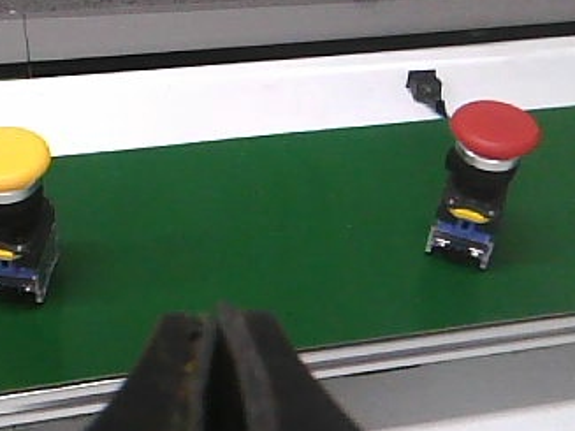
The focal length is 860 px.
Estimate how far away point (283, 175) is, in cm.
46.5
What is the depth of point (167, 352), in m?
0.10
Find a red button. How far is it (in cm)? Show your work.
Pixel: (496, 131)
Opposite edges: (452, 130), (540, 130)
Size in the image = 540 - 452 = 88 px
Real size ≈ 3.7 cm
Depth = focal length · real size / size in the image = 860 · 3.7 / 88 = 36.2 cm
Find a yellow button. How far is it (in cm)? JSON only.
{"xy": [4, 159], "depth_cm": 35.1}
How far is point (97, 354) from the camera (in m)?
0.37
